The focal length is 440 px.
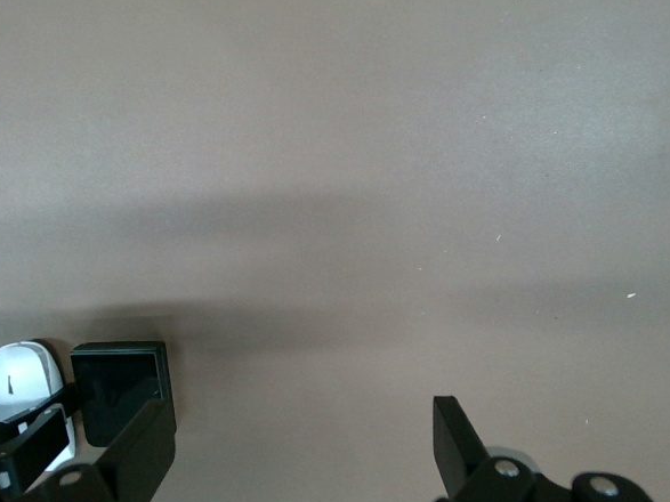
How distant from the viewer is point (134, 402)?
0.34 meters

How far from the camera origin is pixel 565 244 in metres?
0.30

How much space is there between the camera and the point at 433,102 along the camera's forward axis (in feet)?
0.97

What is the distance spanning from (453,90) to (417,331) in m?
0.17

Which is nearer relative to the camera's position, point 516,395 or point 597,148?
point 597,148

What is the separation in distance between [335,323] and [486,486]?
0.23m

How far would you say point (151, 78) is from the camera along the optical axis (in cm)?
31.3

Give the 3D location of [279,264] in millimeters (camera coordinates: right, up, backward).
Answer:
(-41, -10, -327)

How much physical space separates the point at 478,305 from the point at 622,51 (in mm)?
189

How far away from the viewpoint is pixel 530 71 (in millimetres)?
286

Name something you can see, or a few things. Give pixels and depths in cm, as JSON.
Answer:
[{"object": "phone", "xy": [122, 389], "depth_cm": 34.0}]

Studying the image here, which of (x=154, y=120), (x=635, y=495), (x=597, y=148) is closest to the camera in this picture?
(x=635, y=495)

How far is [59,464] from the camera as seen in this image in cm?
35.5

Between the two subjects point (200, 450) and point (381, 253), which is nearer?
point (381, 253)

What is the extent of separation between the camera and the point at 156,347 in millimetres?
338

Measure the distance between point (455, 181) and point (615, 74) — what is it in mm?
120

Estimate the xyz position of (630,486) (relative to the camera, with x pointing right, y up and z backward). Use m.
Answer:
(0.064, -0.051, -0.095)

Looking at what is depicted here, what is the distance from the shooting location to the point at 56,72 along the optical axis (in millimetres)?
320
